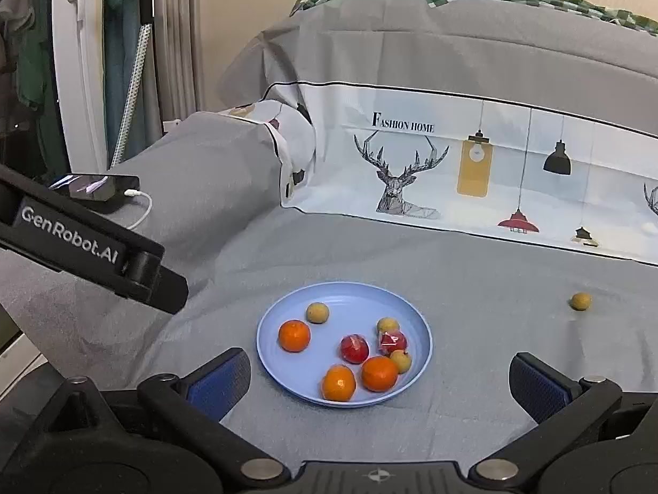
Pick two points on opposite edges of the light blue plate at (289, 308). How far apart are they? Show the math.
Physical size ≈ 19.8 cm
Edge pixels: (256, 345), (433, 345)
Apparent size = 433 - 256 = 177 px
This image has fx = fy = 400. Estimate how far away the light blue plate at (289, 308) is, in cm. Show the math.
Depth = focal length * physical size / apparent size = 400 * 19.8 / 177 = 44.7 cm
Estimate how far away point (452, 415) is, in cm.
38.0
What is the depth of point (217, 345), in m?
0.437
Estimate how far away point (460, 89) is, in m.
0.728
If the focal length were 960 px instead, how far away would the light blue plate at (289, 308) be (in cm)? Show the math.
Depth = focal length * physical size / apparent size = 960 * 19.8 / 177 = 107.4 cm
